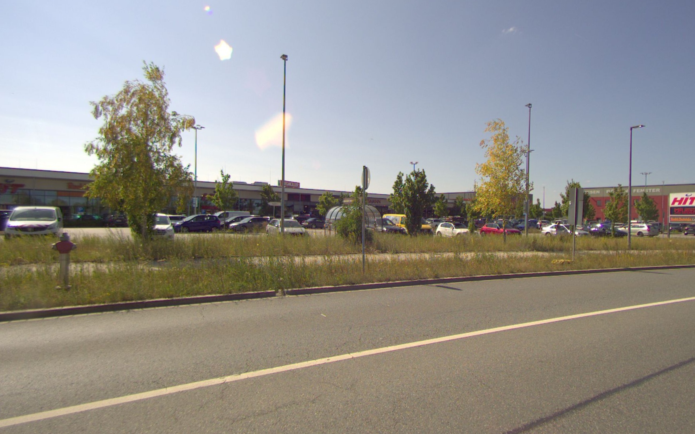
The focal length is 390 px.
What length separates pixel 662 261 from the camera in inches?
582

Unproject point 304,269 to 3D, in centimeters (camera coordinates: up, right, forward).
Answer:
(-125, -106, 959)

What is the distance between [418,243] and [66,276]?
43.1 ft

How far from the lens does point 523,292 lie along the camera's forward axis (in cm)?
802

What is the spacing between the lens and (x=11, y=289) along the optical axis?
6324 millimetres

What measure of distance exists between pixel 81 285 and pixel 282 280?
3817 mm

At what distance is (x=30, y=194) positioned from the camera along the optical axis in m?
45.7

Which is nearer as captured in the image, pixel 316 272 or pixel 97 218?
pixel 316 272

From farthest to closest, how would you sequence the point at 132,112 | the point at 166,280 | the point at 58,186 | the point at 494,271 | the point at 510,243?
the point at 58,186 > the point at 510,243 > the point at 132,112 > the point at 494,271 > the point at 166,280

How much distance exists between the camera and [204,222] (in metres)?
33.6

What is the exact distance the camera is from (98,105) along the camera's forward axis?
12.8 metres

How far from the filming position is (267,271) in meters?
8.01

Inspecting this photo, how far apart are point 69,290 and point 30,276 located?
76 centimetres

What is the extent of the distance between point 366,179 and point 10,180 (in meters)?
56.0

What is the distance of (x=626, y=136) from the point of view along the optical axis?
23.2m

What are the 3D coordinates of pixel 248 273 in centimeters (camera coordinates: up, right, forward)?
(-109, -197, 779)

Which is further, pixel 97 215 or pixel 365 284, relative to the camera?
pixel 97 215

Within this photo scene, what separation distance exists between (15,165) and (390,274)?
52.7 m

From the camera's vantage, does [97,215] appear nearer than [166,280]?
No

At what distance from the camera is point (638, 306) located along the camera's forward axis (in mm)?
6703

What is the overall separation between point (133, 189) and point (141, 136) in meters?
1.77

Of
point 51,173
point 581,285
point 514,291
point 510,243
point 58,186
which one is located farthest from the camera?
point 58,186

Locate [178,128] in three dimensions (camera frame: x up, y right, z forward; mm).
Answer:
(2973, -5898, 13648)
